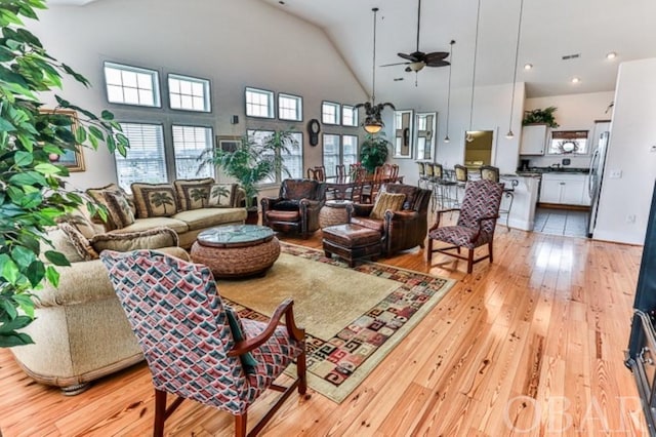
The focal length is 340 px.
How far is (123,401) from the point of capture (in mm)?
2080

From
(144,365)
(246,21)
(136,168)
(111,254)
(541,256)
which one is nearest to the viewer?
(111,254)

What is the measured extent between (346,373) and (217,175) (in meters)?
5.55

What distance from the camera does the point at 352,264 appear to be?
429 centimetres

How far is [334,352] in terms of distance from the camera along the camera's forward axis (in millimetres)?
2553

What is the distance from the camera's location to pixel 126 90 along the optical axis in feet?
17.8

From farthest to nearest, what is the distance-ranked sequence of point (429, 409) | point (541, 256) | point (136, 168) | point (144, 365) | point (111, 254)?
point (136, 168) → point (541, 256) → point (144, 365) → point (429, 409) → point (111, 254)

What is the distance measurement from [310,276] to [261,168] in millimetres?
2969

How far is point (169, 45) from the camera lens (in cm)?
575

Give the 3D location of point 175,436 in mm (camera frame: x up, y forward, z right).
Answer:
(-1152, 1818, -805)

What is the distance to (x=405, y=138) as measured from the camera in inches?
427

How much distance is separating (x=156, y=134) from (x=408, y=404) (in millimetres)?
5706

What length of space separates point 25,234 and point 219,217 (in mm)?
4408

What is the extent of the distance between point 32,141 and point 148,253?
542 millimetres

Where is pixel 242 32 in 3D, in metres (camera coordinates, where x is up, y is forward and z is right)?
(3.68, 6.80, -1.69)

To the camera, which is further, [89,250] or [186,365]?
[89,250]

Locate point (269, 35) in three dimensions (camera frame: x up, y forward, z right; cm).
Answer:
(390, 732, -126)

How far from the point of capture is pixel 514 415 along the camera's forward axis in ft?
6.44

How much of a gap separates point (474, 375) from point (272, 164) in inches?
217

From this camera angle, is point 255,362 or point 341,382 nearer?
point 255,362

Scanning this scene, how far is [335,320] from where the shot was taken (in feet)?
9.90

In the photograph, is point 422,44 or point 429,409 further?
point 422,44

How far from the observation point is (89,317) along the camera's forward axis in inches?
82.0
